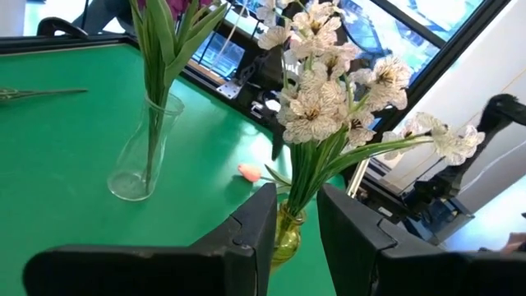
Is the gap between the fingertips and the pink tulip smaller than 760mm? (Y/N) Y
